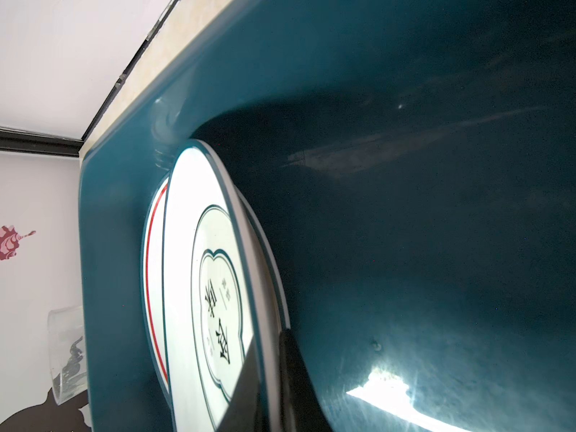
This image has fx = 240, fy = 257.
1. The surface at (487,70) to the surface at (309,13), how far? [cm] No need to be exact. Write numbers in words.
Seven centimetres.
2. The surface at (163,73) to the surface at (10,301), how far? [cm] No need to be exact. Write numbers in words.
Sixty-three centimetres.
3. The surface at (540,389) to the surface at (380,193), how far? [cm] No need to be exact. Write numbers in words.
Eight centimetres.
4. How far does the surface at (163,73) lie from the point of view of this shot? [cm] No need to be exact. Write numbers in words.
Ten centimetres.
